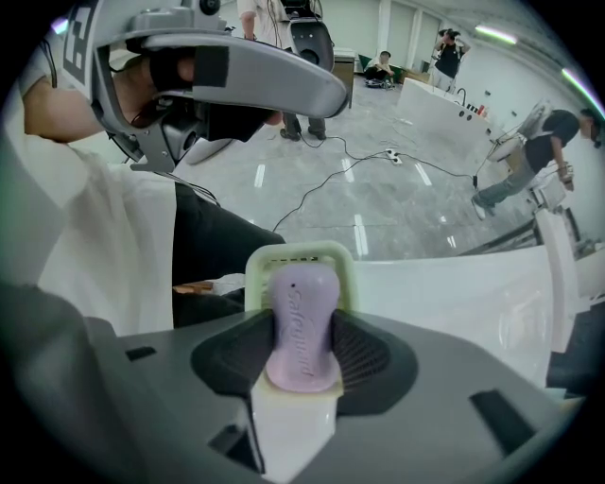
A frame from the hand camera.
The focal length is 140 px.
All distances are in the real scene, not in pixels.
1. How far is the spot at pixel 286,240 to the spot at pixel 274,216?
219 millimeters.
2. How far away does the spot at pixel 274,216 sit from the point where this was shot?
1035 millimeters.
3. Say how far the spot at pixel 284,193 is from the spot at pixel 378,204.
736 millimeters.
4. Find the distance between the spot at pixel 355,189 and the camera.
1049 millimeters.
